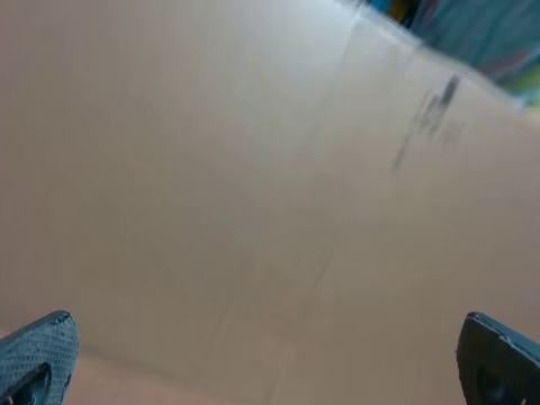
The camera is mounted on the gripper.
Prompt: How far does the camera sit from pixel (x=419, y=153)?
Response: 28.5 inches

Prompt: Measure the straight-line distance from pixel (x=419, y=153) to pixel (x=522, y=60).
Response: 43.8 inches

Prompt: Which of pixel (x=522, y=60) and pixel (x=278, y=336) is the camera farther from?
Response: pixel (x=522, y=60)

